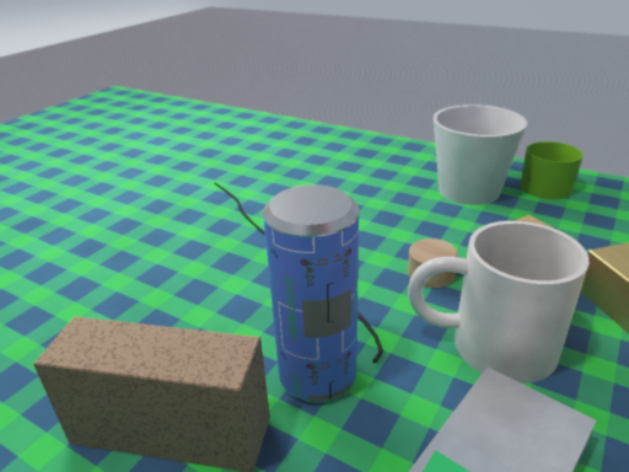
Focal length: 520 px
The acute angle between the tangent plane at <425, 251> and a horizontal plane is 0°.
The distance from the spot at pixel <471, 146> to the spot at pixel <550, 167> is 98 mm.
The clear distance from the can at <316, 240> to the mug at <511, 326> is 45 mm.
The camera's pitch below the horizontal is 32°.
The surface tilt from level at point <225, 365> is 0°.
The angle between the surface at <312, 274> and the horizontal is 90°.
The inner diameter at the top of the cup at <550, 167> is 54 mm.
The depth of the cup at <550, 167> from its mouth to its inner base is 36 mm.
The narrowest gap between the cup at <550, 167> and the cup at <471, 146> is 18 mm.
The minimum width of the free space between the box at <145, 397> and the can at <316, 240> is 19 mm.
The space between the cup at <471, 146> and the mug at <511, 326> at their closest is 159 mm.
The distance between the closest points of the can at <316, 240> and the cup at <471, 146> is 239 mm.
